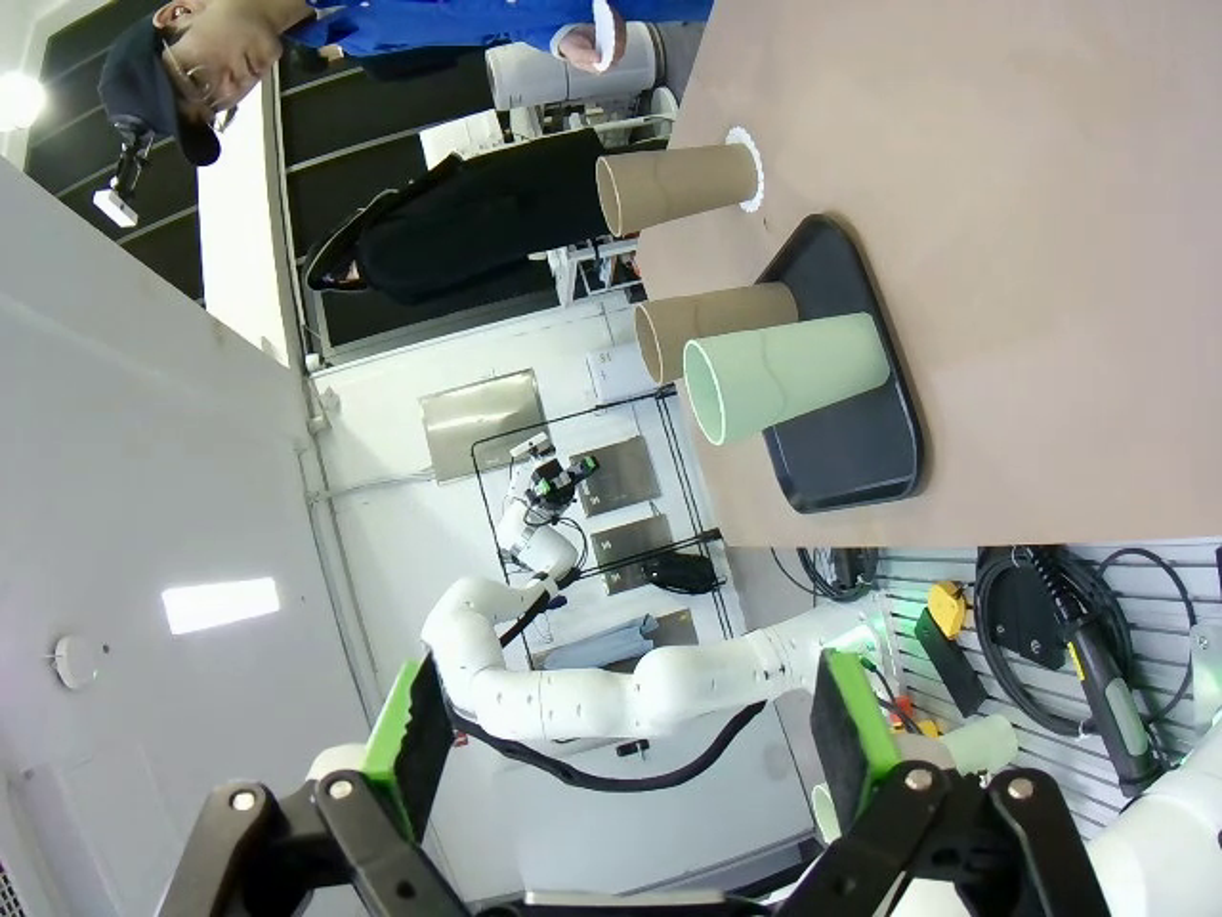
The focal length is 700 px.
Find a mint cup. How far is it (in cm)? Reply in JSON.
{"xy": [753, 381], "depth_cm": 51.1}
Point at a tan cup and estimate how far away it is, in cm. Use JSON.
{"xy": [669, 323], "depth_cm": 65.4}
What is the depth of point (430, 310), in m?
4.510
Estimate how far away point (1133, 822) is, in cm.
27.2
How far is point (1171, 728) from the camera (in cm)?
43.8
